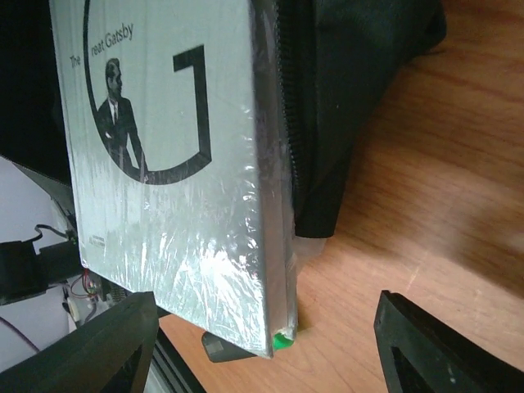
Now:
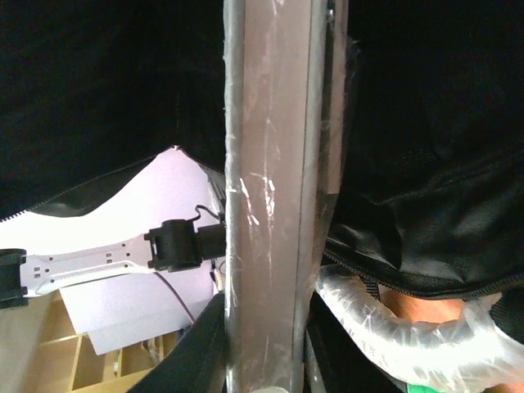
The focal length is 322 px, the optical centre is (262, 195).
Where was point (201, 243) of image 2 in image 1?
[44, 265]
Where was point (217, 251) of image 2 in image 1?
[65, 272]
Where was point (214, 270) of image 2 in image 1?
[67, 300]
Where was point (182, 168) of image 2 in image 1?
[15, 185]
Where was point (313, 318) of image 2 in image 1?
on the gripper
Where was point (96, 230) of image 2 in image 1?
out of view
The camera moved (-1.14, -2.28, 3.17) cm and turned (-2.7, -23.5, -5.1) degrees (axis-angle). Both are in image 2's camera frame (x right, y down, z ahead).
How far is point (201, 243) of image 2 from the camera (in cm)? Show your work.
In image 1: (44, 265)
Lens distortion: small
Corrected for the turn = (44, 265) rotated by (2.7, 23.5, 5.1) degrees = (199, 228)
Disparity in y = 228 - 243 = -15 px
Pixels from centre = 228 - 195 = 33 px
Depth = (focal length × move down - pixels from centre × move ahead) / disparity = (322 × (-2.28) - 33 × 3.17) / (-15) = (-734.16 - 104.61) / (-15) = -838.77 / (-15) = 55.9 cm
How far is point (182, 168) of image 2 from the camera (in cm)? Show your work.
In image 1: (15, 185)
Lens distortion: small
Corrected for the turn = (15, 185) rotated by (2.7, 23.5, 5.1) degrees = (183, 160)
Disparity in y = 160 - 168 = -8 px, too small to triangulate
Estimated depth ≈ 84.0 cm
